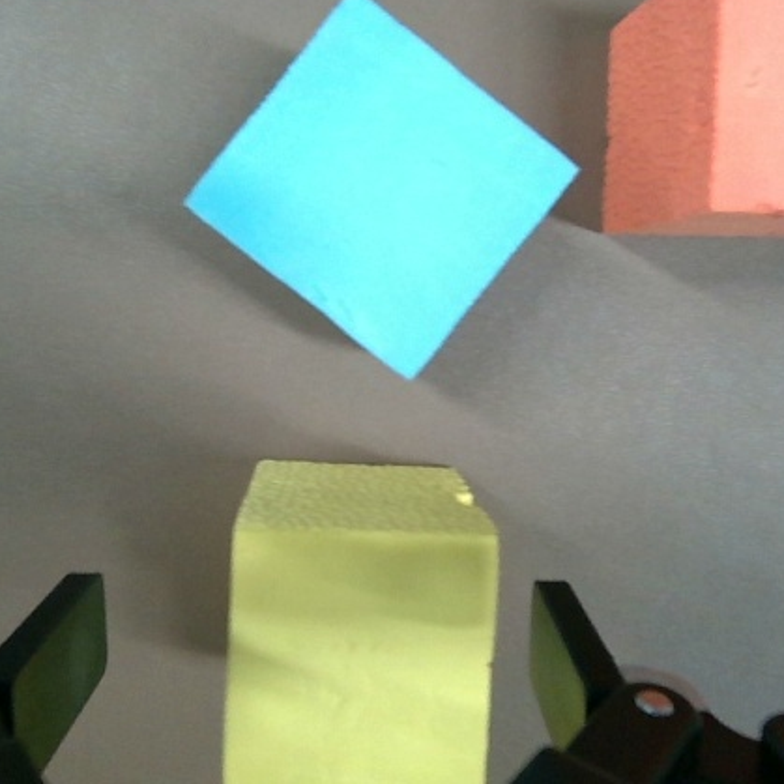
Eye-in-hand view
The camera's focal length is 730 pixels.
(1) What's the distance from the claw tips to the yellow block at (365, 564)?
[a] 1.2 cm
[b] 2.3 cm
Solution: [b]
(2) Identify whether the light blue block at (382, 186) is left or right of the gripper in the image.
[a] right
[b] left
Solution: [a]
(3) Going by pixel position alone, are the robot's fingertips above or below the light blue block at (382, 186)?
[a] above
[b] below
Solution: [b]
